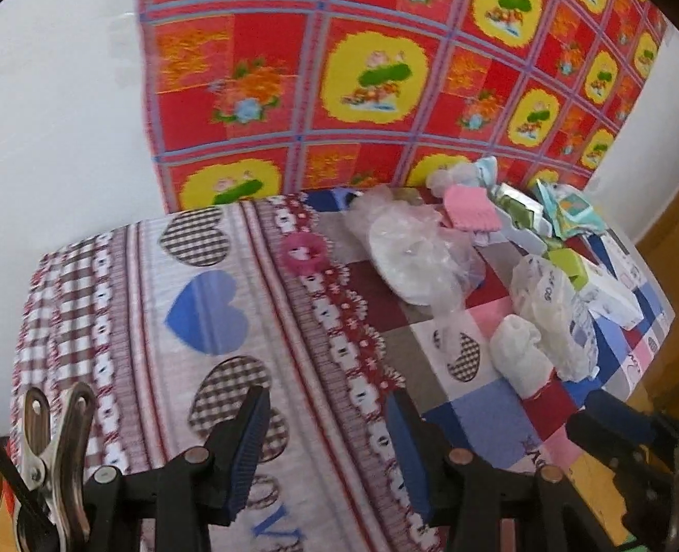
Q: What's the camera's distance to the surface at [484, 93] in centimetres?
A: 33.0
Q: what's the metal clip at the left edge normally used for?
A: It's normally used to clamp things together or hold them in place.
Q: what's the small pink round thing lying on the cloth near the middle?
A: a pink ring-shaped band
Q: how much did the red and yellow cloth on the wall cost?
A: can't tell from the photo
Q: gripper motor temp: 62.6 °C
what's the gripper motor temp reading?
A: The gripper motor is reading 62.6 °C.
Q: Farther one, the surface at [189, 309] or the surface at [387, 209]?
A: surface at [387, 209]
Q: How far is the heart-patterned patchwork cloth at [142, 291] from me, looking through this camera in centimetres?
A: 25.1
